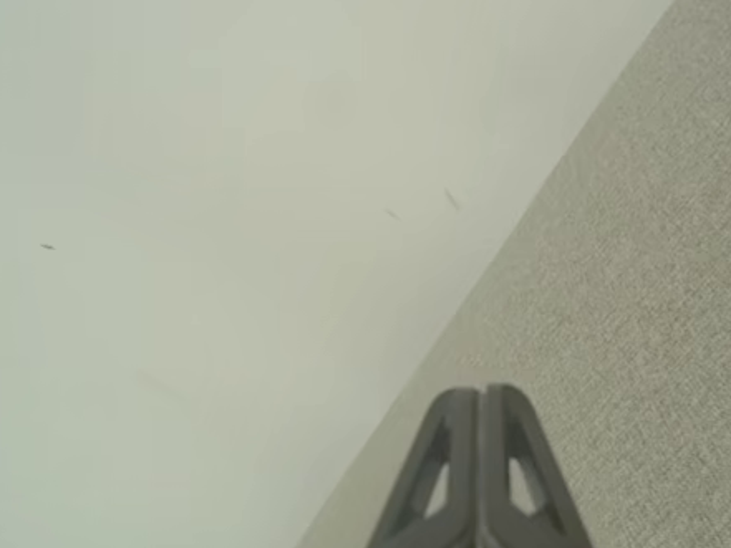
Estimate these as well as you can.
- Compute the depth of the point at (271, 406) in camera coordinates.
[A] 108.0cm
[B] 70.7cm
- [B]
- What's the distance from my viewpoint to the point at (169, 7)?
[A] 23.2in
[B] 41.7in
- [A]
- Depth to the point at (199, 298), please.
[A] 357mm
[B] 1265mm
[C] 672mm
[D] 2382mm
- [C]
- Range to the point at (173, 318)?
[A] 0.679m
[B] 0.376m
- [A]
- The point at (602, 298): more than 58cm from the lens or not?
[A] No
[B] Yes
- [A]
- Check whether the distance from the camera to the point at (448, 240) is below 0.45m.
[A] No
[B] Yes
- [A]
